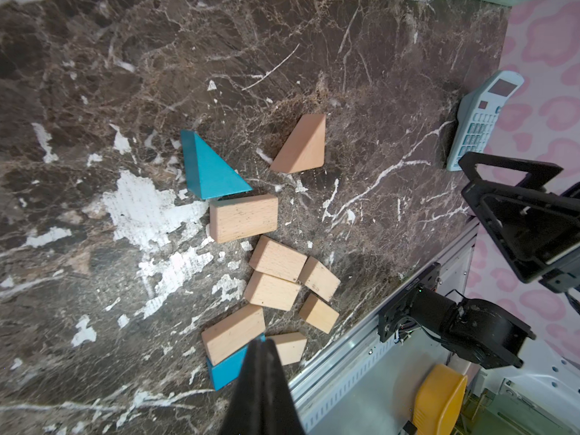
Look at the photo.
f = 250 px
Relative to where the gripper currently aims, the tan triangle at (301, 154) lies 32 mm right and 36 mm up.
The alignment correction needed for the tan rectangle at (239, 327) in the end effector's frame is 22 mm left and 109 mm down.
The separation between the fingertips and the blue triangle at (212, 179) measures 104 mm.
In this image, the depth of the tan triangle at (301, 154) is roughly 203 mm.
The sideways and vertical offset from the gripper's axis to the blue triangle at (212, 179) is 33 mm left and 32 mm up.
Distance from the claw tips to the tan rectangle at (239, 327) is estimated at 150 mm.
